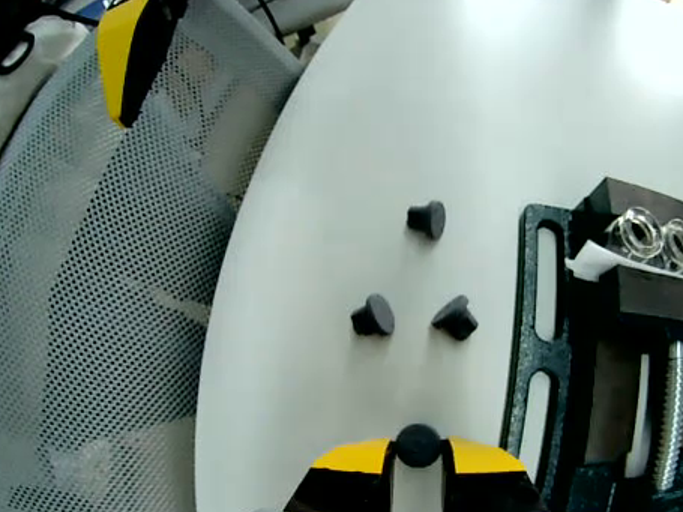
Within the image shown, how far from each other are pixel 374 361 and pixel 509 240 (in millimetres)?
88

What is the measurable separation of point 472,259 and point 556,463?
0.345 ft

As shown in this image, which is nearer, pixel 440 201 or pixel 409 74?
pixel 440 201

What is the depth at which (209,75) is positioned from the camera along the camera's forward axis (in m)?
0.208

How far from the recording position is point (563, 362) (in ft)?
0.355

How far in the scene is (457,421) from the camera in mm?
118

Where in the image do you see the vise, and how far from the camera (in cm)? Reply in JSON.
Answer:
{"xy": [635, 343], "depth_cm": 8.4}

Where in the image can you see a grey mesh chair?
(96,284)

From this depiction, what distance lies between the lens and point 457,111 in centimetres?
18.1

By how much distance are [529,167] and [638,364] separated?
121mm

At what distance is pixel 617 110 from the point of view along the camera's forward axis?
15.4 cm

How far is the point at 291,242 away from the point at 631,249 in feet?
0.524

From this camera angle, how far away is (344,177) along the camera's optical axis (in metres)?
0.181

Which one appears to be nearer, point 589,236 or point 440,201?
point 589,236

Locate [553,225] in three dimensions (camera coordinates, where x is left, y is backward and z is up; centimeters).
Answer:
(-10.5, -13.4, 1.8)

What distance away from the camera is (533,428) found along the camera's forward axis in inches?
4.12

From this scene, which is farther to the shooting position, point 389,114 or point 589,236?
point 389,114

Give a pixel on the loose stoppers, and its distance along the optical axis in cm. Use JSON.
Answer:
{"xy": [373, 314], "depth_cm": 13.0}

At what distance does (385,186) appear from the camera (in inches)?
6.73

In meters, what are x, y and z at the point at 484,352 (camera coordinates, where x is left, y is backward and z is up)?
(-0.062, -0.126, -0.042)
